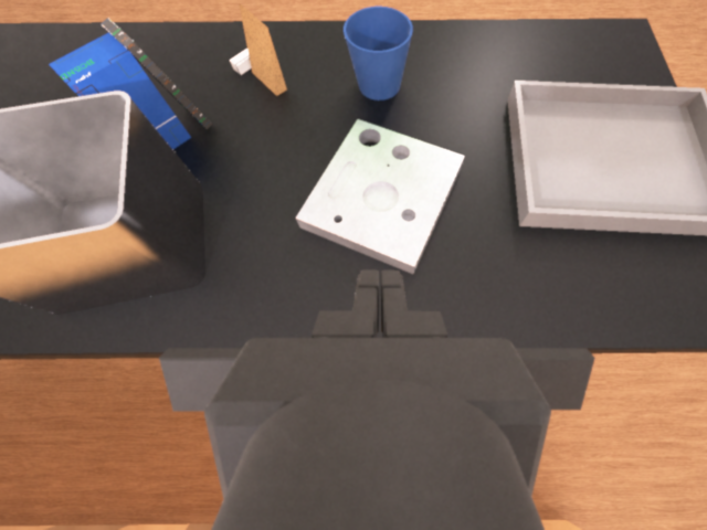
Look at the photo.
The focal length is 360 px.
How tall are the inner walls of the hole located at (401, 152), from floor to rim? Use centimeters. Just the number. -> 2.0
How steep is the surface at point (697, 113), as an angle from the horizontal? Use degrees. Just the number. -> 90
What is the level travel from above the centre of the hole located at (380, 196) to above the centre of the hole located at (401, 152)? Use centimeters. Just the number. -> 7.1
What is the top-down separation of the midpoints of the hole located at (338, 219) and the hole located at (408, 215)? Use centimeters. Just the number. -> 8.3
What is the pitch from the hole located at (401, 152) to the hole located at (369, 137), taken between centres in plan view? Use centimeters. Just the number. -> 4.7
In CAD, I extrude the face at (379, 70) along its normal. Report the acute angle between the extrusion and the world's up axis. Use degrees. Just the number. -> 81
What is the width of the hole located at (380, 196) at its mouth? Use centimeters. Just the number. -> 4.4
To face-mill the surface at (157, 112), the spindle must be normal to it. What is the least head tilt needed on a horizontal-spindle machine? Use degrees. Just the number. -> 0
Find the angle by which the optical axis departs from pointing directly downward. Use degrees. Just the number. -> 23
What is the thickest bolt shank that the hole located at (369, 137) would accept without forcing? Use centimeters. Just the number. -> 3.0
